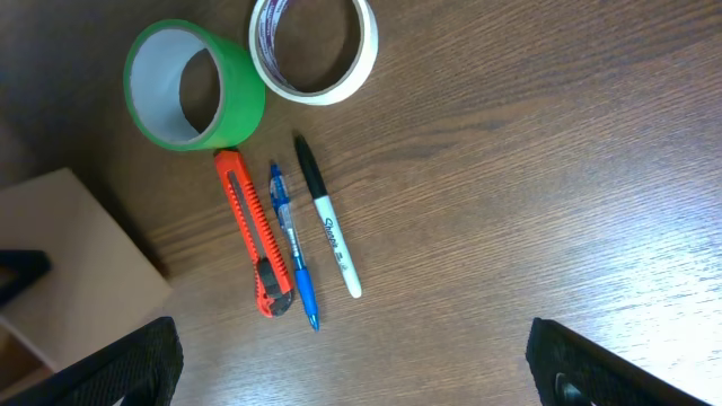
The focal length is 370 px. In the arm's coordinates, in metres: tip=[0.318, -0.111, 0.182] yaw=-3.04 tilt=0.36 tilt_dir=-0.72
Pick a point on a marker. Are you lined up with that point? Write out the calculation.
Marker: at (311, 174)
Spot straight below the gripper: (421, 207)
Offset right in the image ≈ -0.085 m
Offset up in the image ≈ 0.024 m
Image right, in the arm's axes = (cos(yaw), sin(yaw)) = (cos(-3.04), sin(-3.04)) = (-0.995, -0.101)
Image up, in the arm's axes = (-sin(yaw), cos(yaw)) = (0.101, -0.995)
Move = offset right × image right + offset up × image up = -0.085 × (-0.995, -0.101) + 0.024 × (0.101, -0.995) = (0.087, -0.015) m
Target = tip + move = (0.318, -0.111) + (0.087, -0.015) = (0.405, -0.126) m
Length of the move = √(0.087² + (-0.015)²) = 0.088 m
Lined up (within 0.02 m)? 0.088 ≥ 0.02, so no
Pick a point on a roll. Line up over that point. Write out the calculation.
Roll: at (174, 38)
Spot straight below the gripper: (421, 207)
Offset right in the image ≈ -0.180 m
Offset up in the image ≈ 0.123 m
Image right, in the arm's axes = (cos(yaw), sin(yaw)) = (cos(-3.04), sin(-3.04)) = (-0.995, -0.101)
Image up, in the arm's axes = (-sin(yaw), cos(yaw)) = (0.101, -0.995)
Move = offset right × image right + offset up × image up = -0.180 × (-0.995, -0.101) + 0.123 × (0.101, -0.995) = (0.192, -0.104) m
Target = tip + move = (0.318, -0.111) + (0.192, -0.104) = (0.510, -0.215) m
Length of the move = √(0.192² + (-0.104)²) = 0.218 m
Lined up before the move (within 0.02 m)? 0.218 ≥ 0.02, so no
